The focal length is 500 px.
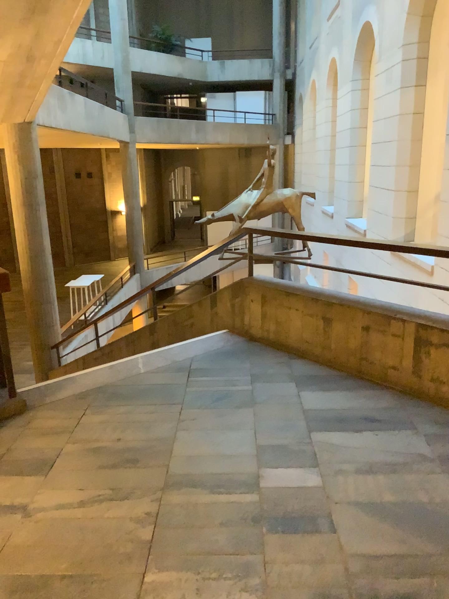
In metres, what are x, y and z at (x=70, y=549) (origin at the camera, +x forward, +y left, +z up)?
(1.99, 0.61, -1.03)

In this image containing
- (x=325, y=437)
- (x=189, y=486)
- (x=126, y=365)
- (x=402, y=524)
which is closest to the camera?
(x=402, y=524)

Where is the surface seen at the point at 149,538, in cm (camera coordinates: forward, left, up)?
(203, 30, -100)

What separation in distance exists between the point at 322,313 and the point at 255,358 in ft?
2.08

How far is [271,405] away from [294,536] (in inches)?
44.6

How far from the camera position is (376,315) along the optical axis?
3320 millimetres

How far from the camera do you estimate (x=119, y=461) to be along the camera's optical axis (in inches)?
101

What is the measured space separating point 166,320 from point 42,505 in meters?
2.77

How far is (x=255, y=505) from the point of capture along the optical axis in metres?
2.21

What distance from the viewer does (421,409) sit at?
2979 mm

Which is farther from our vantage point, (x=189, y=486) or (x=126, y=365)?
(x=126, y=365)

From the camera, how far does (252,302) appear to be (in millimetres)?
4250

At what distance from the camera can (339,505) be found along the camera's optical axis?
2188 mm

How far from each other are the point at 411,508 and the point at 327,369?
1.56m

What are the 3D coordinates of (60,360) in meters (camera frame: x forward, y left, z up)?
(3.93, 1.29, -0.53)

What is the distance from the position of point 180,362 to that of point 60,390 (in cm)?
90

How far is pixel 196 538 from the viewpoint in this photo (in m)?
2.03

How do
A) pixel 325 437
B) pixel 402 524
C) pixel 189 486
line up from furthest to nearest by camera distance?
pixel 325 437 > pixel 189 486 > pixel 402 524

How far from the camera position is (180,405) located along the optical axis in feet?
10.3

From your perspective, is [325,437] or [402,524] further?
[325,437]

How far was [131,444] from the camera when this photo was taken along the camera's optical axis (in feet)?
8.91

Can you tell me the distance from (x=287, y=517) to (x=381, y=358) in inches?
60.4
